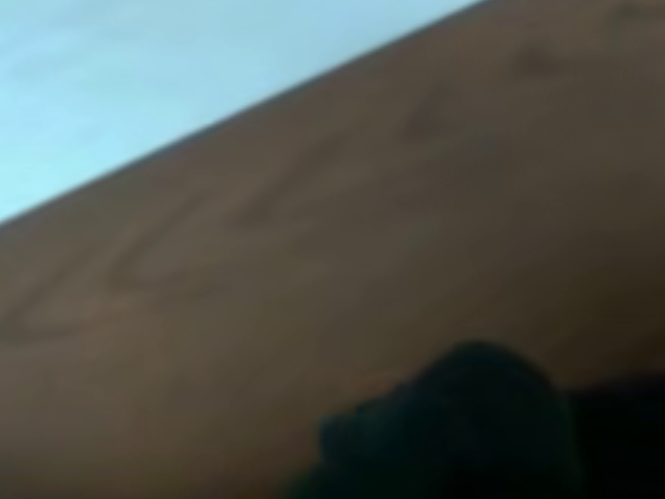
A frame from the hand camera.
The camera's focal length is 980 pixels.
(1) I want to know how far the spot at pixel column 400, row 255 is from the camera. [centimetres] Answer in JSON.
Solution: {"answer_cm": 63.7}
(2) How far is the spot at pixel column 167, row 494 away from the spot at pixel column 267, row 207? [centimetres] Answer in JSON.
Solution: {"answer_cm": 20.7}
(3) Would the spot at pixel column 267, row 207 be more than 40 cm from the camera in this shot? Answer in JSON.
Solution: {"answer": true}
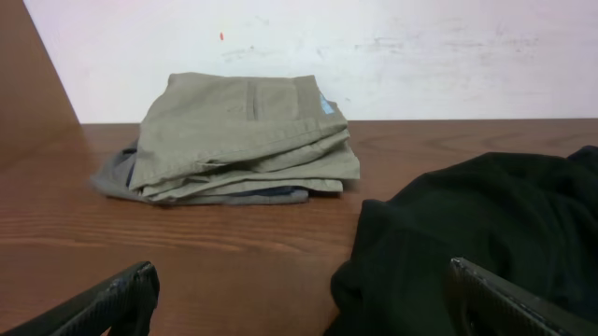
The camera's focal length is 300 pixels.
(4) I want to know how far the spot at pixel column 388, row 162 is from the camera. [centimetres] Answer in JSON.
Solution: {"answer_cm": 47.2}
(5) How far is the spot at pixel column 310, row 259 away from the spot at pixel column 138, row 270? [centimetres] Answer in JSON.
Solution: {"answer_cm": 24.7}
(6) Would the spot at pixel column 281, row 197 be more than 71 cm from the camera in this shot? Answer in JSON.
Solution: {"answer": false}
